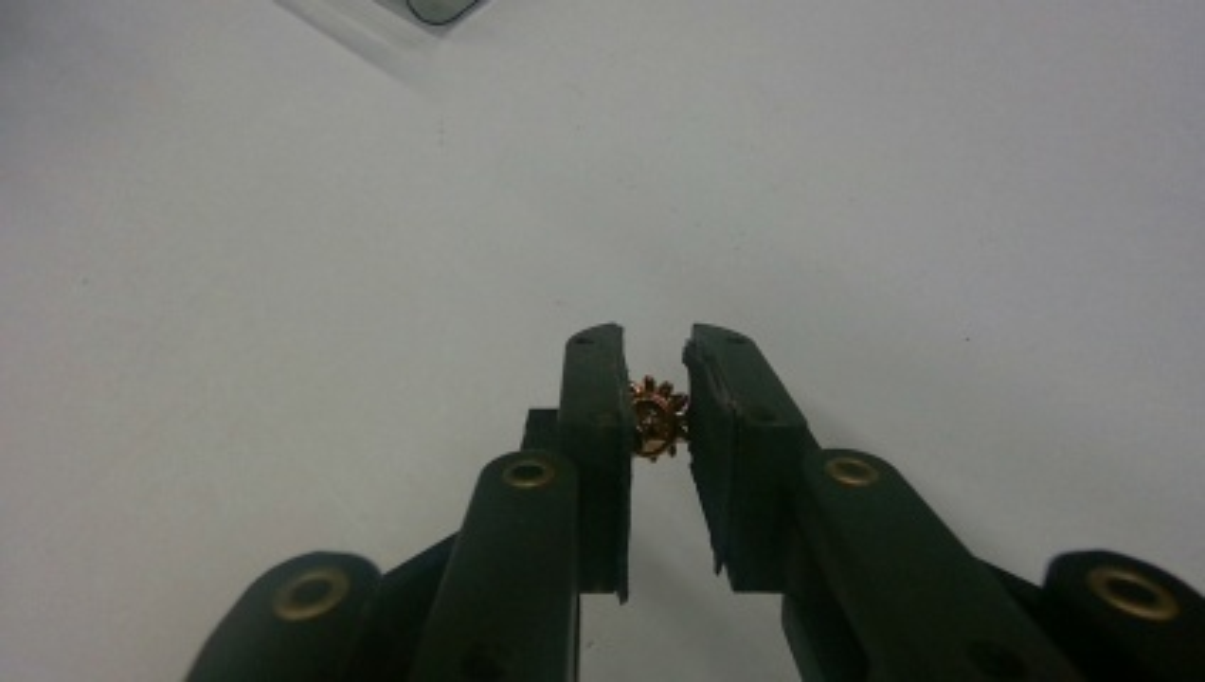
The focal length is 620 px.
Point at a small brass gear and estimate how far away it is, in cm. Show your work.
Pixel: (655, 416)
Endpoints: (659, 385), (659, 456)
Size in pixels = 456 - 385 = 71 px
True size: about 1.2 cm
Distance = focal length * true size / size in pixels = 620 * 1.2 / 71 = 10.5 cm
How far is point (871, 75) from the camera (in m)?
0.198
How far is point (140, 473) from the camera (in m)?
0.164
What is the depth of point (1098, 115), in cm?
18.1
